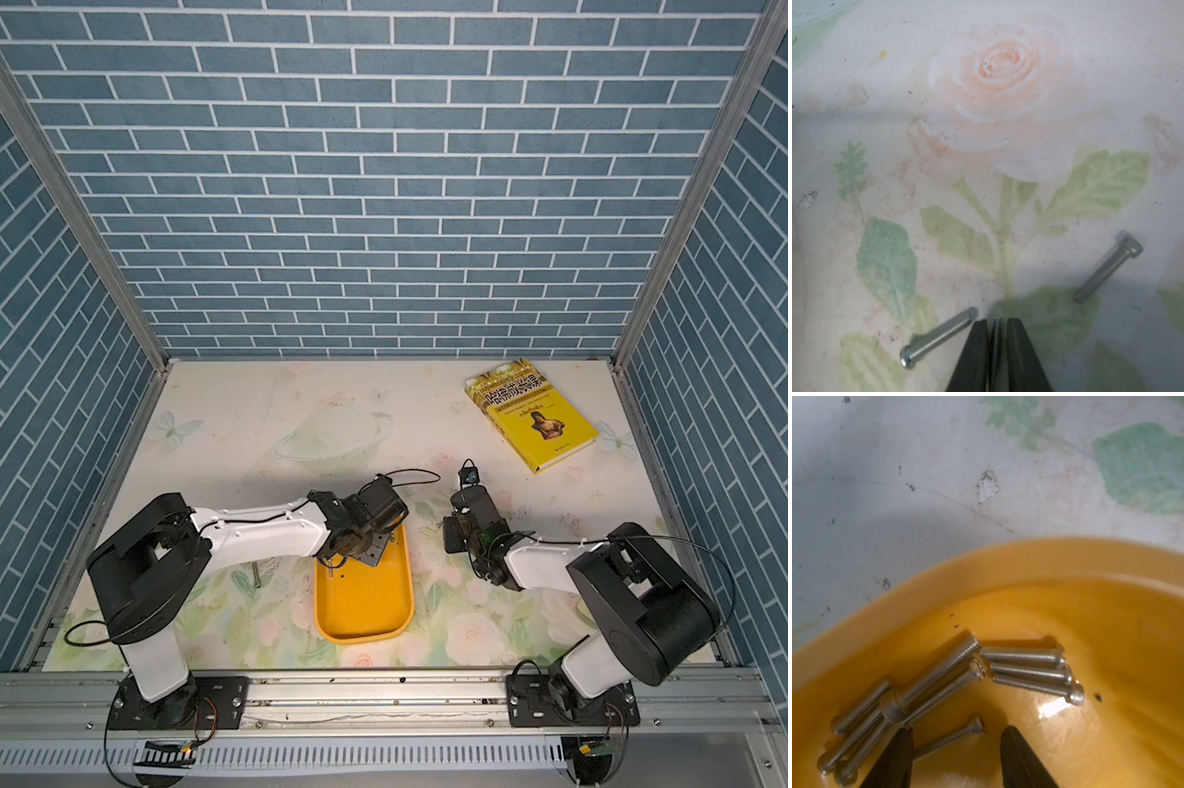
Operator: By how much, and which way, is the screws at (941, 668) off to the side of the gripper?
Robot: left 0.2 inches
Operator: Looking at this photo, what's the depth of the screws at (941, 668)?
Robot: 3.5 inches
